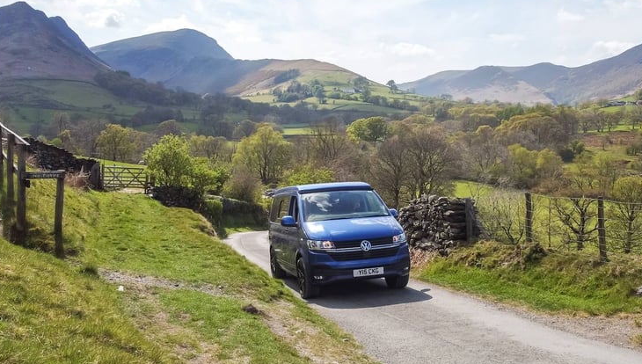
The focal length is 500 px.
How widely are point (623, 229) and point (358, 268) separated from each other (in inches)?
243

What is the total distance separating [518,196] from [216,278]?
26.9 ft

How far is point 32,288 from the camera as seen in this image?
6.34 meters

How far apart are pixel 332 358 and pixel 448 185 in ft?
167

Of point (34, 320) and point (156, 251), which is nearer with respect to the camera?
point (34, 320)

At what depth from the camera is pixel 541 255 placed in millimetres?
10907

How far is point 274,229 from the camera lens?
537 inches

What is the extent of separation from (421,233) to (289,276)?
4357 mm

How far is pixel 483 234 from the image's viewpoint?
44.1ft

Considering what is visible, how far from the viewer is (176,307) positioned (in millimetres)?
8030

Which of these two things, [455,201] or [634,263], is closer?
[634,263]

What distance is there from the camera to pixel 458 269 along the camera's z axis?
41.5 ft

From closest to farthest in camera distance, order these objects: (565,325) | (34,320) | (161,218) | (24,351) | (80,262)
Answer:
(24,351) < (34,320) < (565,325) < (80,262) < (161,218)

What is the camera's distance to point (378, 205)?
11.9 m

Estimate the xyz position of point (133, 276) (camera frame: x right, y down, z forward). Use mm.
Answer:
(-3843, 1936, 10218)

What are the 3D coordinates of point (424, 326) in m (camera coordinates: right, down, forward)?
(1.72, 2.41, 8.33)

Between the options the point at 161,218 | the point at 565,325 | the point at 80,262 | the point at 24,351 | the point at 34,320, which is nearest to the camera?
the point at 24,351

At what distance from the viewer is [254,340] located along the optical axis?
667 cm

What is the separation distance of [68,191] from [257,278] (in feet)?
35.4

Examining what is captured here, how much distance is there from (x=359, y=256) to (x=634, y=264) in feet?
16.8

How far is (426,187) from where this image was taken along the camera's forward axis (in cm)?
5609

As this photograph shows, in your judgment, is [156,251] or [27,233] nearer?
[27,233]

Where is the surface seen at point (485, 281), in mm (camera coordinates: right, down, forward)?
(3752, 2272, 11357)
